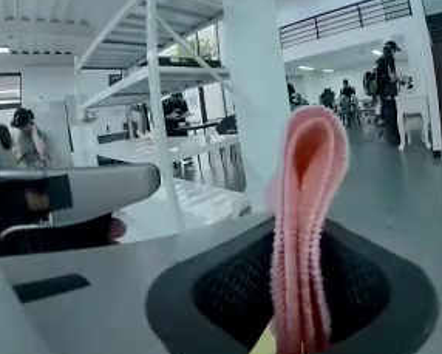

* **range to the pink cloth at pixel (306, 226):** 0.1 m.
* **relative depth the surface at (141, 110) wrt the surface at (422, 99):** 3.8 m.
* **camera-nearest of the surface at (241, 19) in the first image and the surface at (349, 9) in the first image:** The surface at (241, 19) in the first image.
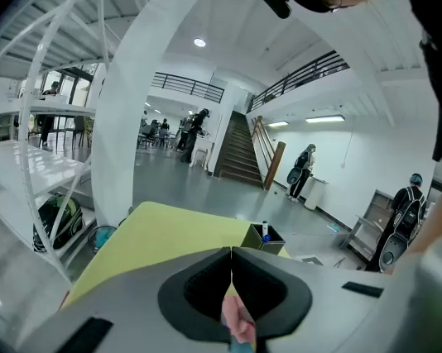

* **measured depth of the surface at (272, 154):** 3.3 m.
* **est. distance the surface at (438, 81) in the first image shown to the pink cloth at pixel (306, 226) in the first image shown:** 2.9 m.
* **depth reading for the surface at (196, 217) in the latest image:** 0.5 m.
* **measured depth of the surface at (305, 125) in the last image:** 3.4 m.
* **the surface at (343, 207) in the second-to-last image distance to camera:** 1.9 m.
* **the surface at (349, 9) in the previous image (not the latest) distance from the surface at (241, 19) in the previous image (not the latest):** 5.5 m.
